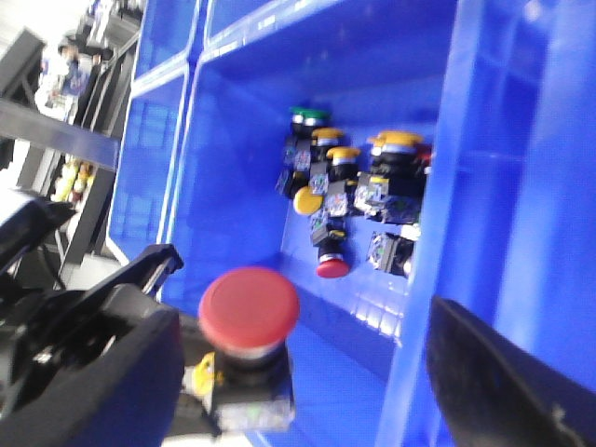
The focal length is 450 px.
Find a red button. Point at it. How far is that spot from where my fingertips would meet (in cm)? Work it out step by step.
Where the fingertips would meet: pixel (304, 337), depth ≈ 11.7 cm
Red button: pixel (249, 309), depth ≈ 17.7 cm
Ahead = object depth − fingertip depth = 17.7 − 11.7 = 6.0 cm
Right of the fingertips ≈ -2.1 cm
Down from the fingertips ≈ 0.5 cm
Straight-line distance = √(ahead² + right² + down²) = √(6.0² + (-2.1)² + 0.5²) = 6.4 cm
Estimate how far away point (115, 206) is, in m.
1.01
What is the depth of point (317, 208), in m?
0.57
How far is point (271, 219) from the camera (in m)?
0.65
